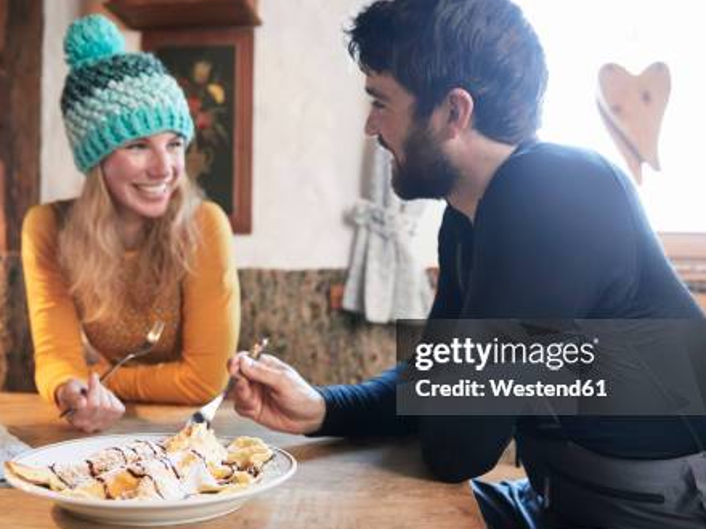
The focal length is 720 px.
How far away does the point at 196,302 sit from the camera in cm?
162

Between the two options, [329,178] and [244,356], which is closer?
[244,356]

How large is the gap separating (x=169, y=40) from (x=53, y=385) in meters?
1.31

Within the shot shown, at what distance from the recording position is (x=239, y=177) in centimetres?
229

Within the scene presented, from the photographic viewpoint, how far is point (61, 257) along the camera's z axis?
162 centimetres

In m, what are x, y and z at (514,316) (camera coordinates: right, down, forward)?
(0.21, 0.07, 0.94)

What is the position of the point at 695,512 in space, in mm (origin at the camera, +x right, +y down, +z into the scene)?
(412, 299, 900)

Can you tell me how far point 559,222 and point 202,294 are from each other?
0.91 metres

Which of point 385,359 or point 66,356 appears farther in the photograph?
point 385,359

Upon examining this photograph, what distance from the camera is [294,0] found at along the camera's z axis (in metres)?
2.28

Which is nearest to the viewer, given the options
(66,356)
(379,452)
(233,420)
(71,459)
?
(71,459)

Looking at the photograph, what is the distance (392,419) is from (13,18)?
1983 mm

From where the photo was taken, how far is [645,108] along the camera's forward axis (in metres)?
2.18

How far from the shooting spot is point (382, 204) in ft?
7.17

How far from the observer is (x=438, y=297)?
4.37 ft

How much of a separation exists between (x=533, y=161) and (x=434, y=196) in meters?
0.24

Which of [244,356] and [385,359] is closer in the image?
[244,356]

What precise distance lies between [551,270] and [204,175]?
5.12 ft

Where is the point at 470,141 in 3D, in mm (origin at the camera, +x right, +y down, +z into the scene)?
(190, -199, 1177)

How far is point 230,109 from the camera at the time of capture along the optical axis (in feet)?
7.48

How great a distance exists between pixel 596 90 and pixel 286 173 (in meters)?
0.97

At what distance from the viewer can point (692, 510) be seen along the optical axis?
90 cm

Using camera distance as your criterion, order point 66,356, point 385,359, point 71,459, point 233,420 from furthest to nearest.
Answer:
point 385,359 > point 66,356 > point 233,420 > point 71,459
